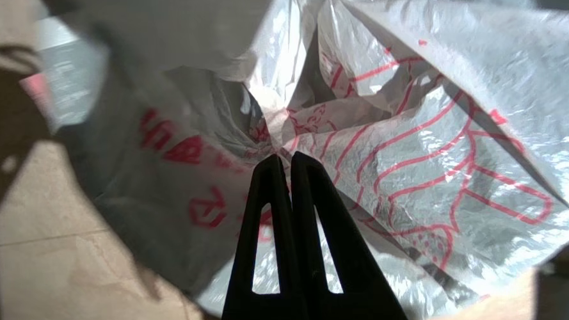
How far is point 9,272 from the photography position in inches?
18.80

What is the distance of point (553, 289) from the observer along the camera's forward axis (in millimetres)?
612

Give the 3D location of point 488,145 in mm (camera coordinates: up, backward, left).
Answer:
(6, -194, -90)

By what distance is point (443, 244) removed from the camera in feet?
0.63

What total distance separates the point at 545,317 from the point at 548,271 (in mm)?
69

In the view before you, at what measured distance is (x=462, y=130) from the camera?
0.644ft

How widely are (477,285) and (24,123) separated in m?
0.43

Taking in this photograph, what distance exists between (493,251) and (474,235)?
0.01 metres

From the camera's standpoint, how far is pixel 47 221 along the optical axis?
463 millimetres

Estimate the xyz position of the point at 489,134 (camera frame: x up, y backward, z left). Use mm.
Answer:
(11, -194, -90)

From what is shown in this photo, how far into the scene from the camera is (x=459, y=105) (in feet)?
0.64

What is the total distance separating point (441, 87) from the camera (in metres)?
0.20

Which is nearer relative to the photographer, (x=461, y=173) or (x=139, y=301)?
(x=461, y=173)

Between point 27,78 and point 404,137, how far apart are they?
377mm

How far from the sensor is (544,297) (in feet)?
2.00

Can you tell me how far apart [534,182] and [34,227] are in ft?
1.61

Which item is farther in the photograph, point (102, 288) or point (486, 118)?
point (102, 288)

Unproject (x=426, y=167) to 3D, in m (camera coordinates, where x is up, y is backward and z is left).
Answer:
(-0.004, -0.200, -0.065)

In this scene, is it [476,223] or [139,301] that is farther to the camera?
[139,301]

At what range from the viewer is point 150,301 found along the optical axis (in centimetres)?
53.4

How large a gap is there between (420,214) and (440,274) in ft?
0.09
